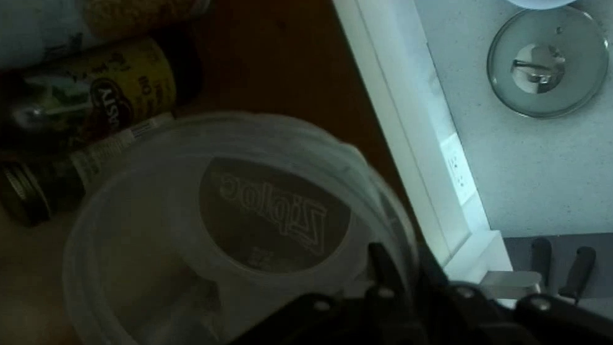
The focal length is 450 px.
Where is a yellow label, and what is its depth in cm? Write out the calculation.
Pixel: (107, 87)
Edges: (46, 112), (169, 66)
Span in the image = sqrt((169 - 46)^2 + (112 - 66)^2) = 131 px
Actual span ≈ 8.7 cm
Distance from the camera = focal length * actual span / span in the image = 450 * 8.7 / 131 = 29.9 cm
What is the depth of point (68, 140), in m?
0.283
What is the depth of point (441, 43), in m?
0.775
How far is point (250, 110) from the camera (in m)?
0.333
